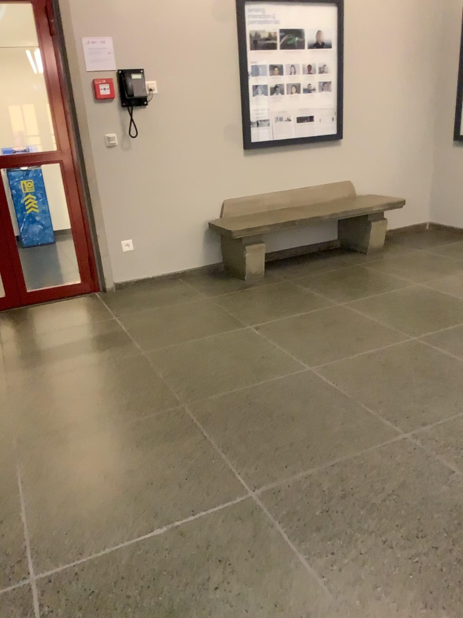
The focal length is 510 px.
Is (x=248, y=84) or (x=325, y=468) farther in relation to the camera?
(x=248, y=84)

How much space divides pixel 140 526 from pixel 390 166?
4254 mm

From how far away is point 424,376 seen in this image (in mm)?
2426

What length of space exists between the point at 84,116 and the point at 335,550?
3.31m

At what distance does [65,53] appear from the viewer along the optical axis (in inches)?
139

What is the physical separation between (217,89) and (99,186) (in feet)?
3.98

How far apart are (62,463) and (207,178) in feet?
9.26

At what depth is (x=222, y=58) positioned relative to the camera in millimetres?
4004

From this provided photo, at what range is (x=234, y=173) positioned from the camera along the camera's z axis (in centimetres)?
432

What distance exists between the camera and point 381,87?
15.4ft

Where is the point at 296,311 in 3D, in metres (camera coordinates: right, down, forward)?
(0.44, 0.06, 3.38)

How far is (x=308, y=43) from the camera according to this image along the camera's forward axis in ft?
13.9

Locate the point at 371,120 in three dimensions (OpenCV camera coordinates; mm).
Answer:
(1306, -1681, 4742)

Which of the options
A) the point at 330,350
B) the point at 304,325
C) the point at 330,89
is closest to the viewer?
the point at 330,350

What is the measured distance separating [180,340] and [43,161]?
1751 mm

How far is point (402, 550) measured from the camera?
4.89 ft

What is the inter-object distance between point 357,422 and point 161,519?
2.97ft

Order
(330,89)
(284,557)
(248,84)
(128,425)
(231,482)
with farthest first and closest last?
(330,89) > (248,84) > (128,425) > (231,482) > (284,557)

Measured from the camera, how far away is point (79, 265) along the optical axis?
399 centimetres

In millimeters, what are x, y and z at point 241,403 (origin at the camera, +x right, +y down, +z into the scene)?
(49, 462, 2342)

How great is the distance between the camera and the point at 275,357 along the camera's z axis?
9.09 feet

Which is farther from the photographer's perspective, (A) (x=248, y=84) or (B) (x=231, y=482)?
(A) (x=248, y=84)
